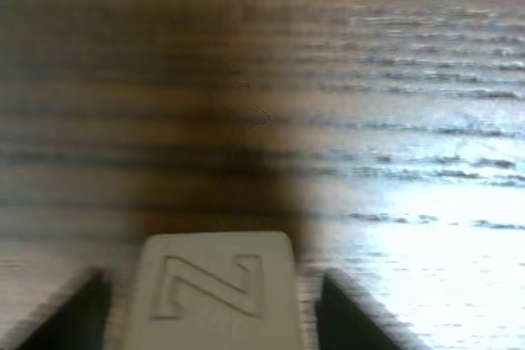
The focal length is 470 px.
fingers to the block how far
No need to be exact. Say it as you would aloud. Two centimetres
